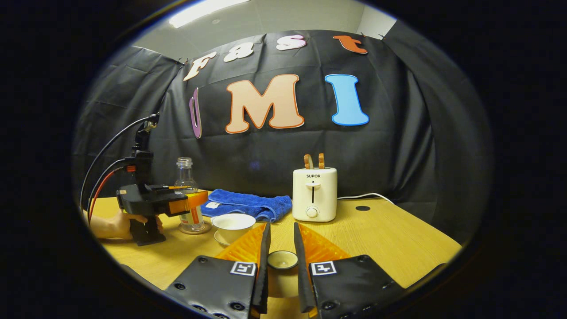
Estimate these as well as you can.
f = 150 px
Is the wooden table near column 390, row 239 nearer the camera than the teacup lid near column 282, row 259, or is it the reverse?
teacup lid
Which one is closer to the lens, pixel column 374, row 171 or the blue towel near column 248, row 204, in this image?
blue towel near column 248, row 204
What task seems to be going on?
A gripper with two jaws appears to be reaching for a small cup-like object on the table.
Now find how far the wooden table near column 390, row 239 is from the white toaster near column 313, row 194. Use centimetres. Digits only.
24.4
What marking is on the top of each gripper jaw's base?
A black-and-white square marker
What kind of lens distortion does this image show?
Fisheye, with dark rounded edges
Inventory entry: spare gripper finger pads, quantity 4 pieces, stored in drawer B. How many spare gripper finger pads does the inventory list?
The inventory lists 4 pieces.
